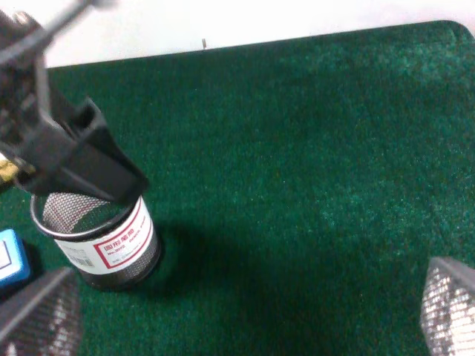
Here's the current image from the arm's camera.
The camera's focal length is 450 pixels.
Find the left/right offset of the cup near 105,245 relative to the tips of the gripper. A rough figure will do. left by 10 cm
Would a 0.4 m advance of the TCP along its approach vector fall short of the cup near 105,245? no
